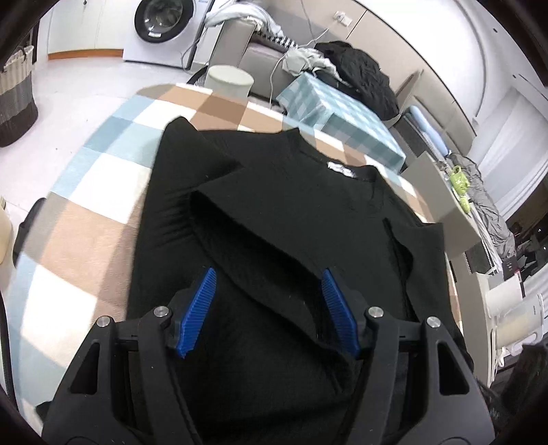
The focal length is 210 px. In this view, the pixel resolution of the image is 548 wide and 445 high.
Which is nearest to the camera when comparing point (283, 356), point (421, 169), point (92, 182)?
point (283, 356)

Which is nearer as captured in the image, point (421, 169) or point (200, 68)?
point (421, 169)

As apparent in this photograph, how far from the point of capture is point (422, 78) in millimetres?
1799

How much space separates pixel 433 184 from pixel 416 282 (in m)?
0.734

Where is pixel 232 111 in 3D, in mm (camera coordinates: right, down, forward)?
(-57, -166, 306)

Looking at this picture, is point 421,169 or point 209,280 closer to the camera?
point 209,280

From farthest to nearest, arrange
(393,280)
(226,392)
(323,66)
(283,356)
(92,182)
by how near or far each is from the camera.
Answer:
(323,66), (393,280), (92,182), (283,356), (226,392)

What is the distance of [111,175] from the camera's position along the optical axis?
0.174 metres

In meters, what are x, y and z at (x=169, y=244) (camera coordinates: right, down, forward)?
(-0.079, 0.024, 0.155)

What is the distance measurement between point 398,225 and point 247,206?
248mm

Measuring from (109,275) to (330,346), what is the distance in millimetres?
190

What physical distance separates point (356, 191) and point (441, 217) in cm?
64.0

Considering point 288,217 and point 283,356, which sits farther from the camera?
point 288,217

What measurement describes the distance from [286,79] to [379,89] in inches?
29.85

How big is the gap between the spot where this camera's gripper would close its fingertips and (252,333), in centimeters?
5.7

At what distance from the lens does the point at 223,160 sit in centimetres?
21.6

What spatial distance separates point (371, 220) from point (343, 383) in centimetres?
21.9

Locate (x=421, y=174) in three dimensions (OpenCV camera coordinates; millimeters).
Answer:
(736, -191, 798)

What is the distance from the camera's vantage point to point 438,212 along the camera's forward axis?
0.646m

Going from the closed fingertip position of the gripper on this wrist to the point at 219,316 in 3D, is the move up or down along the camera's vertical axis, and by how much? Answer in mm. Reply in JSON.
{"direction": "down", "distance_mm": 40}

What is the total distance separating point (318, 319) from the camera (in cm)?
16.1

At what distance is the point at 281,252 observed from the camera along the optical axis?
17.6 cm

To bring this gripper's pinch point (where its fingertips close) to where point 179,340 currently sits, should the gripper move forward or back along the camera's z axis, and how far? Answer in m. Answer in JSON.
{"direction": "back", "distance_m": 0.071}

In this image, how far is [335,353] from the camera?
14.3cm

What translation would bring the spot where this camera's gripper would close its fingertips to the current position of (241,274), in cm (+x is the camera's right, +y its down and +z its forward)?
(-2.0, 1.3, 3.3)

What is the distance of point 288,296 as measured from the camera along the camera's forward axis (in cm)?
16.4

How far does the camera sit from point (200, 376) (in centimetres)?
10.7
